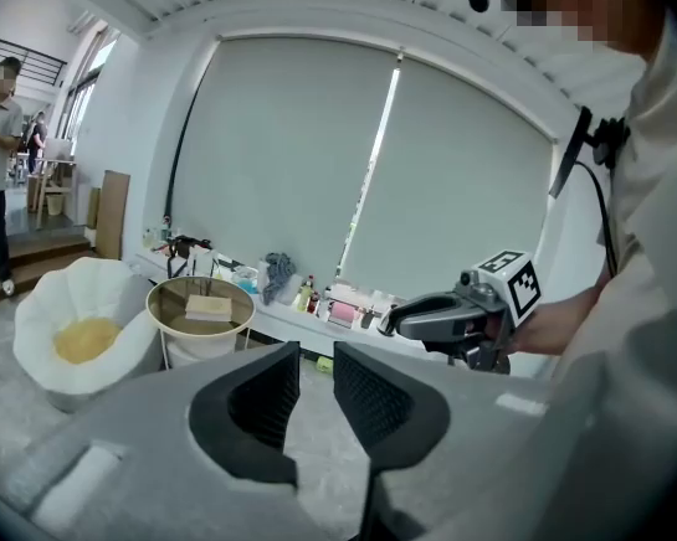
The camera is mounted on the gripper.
Prompt: Determine whether the surface at (405, 225) is positioned at a distance of less than 74 centimetres from the camera. True or false?
Response: False

Prompt: Guess how far the surface at (379, 212) is from the lens. Round it.
Response: 132 centimetres

Prompt: Which is nearer to the camera, would you say: the book at (210, 307) or the surface at (378, 89)?
Response: The book at (210, 307)

Prompt: How far are the surface at (379, 212) and the surface at (203, 321) from each other? Round it.
Response: 131 centimetres

Prompt: what depth is the surface at (247, 117) at
Round it.
Response: 113 centimetres

Prompt: From the camera's point of view, how much farther is the surface at (395, 117) than the surface at (203, 321)? Round it.
Response: 29 centimetres

Prompt: Depth reading at the surface at (263, 307)? Round it.
Response: 131 centimetres

Prompt: How far is the surface at (405, 225) away from the book at (210, 307)? Round it.
Response: 136 centimetres

